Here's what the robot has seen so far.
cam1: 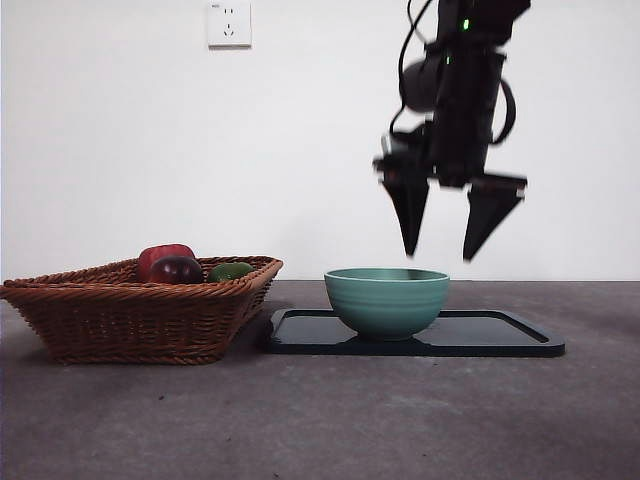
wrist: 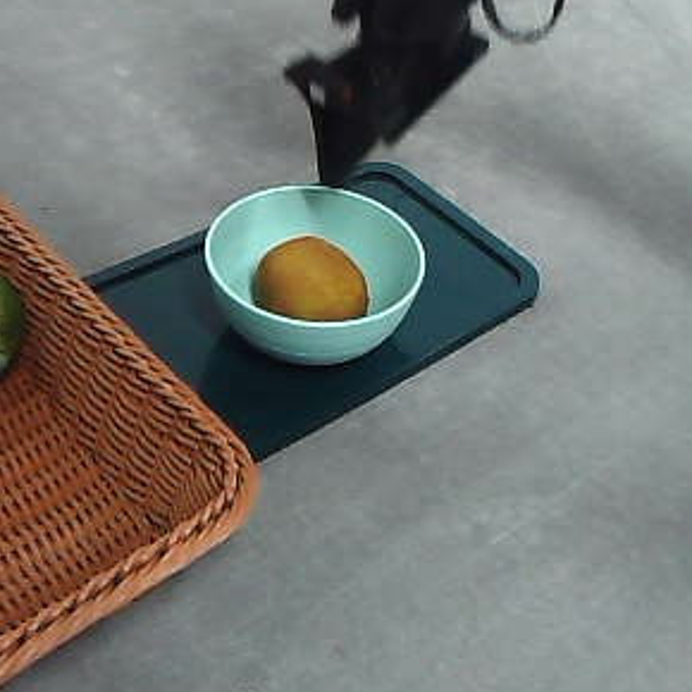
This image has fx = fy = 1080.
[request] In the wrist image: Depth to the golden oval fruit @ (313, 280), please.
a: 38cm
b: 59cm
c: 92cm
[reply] b
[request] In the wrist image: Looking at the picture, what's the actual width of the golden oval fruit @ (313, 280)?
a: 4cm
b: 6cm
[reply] b
